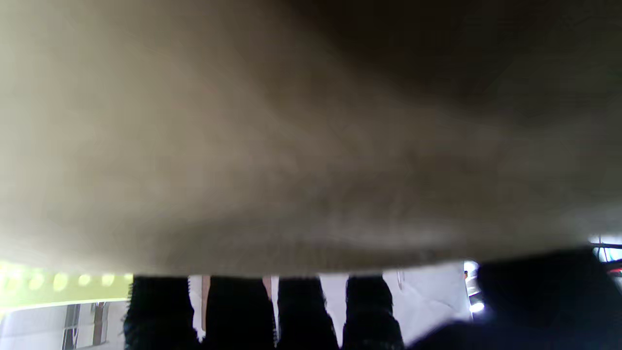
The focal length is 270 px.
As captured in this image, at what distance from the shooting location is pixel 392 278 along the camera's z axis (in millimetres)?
826

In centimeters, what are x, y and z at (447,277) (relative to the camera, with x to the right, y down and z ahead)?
(52.2, 36.1, 96.1)

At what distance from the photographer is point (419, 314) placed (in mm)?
864

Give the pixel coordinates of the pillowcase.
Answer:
(291,145)

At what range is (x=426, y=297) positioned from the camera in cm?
89.4

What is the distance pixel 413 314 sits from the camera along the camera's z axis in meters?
0.851

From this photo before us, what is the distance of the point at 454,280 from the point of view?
3.222 feet

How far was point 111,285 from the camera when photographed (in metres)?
0.264

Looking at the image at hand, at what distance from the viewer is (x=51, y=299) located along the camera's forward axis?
0.233 metres

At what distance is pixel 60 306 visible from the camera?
0.420 metres
